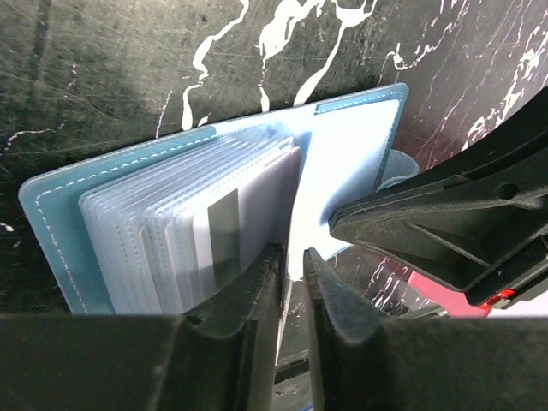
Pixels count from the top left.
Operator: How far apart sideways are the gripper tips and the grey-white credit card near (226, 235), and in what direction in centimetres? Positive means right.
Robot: -2
